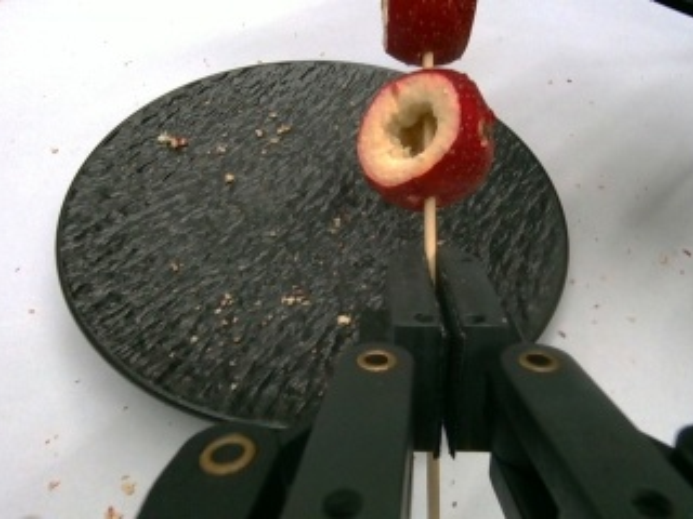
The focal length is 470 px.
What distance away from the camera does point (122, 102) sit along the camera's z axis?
274 mm

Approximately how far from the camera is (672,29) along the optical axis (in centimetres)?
37.4

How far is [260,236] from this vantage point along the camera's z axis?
0.204 metres

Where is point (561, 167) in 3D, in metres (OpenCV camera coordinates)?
(0.122, -0.052, 0.256)

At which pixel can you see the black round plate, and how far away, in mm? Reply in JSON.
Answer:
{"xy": [193, 249], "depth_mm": 195}

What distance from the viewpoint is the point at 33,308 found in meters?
0.190

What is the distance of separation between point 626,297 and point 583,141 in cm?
11.4

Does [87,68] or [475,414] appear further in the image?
[87,68]

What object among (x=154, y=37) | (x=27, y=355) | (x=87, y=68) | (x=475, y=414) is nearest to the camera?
(x=475, y=414)

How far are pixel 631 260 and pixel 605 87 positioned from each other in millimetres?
160

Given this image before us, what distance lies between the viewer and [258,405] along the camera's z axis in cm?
14.7

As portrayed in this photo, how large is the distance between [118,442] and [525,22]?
15.40 inches

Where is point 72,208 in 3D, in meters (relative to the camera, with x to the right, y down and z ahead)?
(-0.108, -0.020, 0.192)

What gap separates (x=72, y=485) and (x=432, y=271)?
5.43 inches

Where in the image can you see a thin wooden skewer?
[429, 232]

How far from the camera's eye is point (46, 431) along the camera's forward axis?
161 mm

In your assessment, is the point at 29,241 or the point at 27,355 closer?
the point at 27,355

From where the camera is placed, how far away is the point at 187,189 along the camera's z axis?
0.215m

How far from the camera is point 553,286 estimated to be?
7.01 inches
